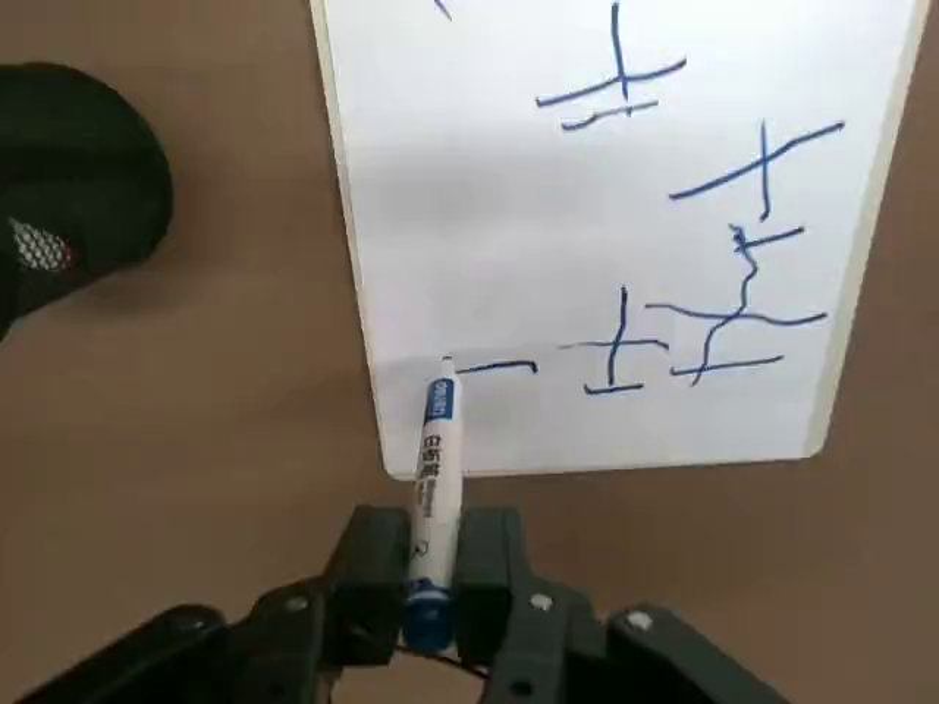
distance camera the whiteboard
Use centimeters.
23.7
